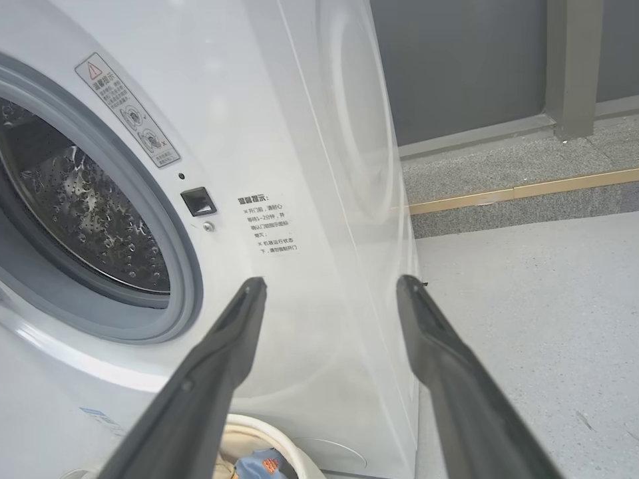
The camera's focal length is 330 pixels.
<question>Camera distance of the yellow strip @ (574, 183) (centimeters)?</question>
<answer>Around 75.1 centimeters</answer>
<question>Camera distance of the plain grey wall @ (474, 60) (centimeters)?</question>
<answer>Around 89.4 centimeters</answer>
<question>Camera distance of the stone ledge @ (506, 165) (centimeters)?</question>
<answer>Around 86.1 centimeters</answer>
